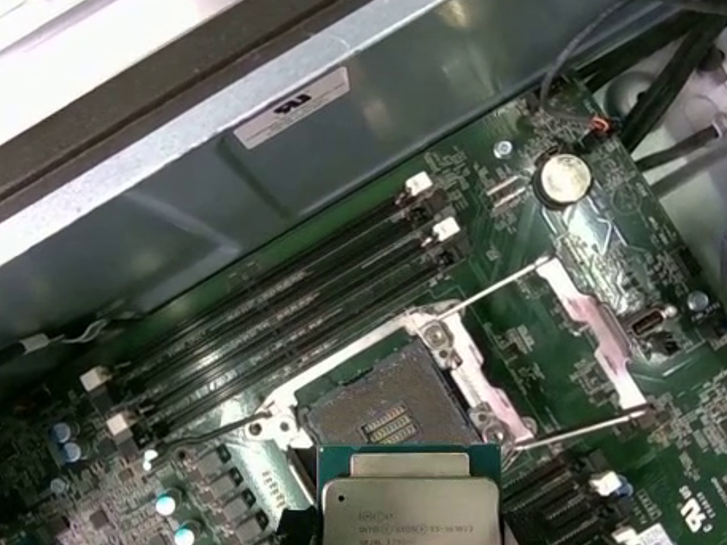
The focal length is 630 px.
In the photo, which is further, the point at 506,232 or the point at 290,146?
the point at 506,232

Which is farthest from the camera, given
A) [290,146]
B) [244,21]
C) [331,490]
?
[290,146]

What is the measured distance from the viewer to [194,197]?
165 mm

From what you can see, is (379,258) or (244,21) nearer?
(244,21)

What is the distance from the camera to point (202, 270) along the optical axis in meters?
0.249

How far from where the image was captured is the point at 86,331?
0.237 metres

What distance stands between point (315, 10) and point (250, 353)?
0.169 metres

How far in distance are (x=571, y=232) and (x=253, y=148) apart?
0.500 feet

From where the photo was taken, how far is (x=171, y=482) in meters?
0.257

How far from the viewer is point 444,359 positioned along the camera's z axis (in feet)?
0.832

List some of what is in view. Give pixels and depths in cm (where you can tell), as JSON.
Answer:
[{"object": "cpu cover", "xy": [595, 334]}, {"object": "case wall", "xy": [341, 89], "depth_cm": 15.4}]

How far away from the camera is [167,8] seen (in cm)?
29.2

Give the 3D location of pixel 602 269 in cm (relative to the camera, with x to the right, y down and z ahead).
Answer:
(9.8, -0.1, 25.7)

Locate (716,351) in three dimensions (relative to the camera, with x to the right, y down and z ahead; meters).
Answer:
(0.145, 0.033, 0.253)

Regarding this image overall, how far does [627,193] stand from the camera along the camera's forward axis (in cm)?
25.9

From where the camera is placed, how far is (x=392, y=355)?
0.835ft

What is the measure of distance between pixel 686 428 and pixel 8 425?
280mm
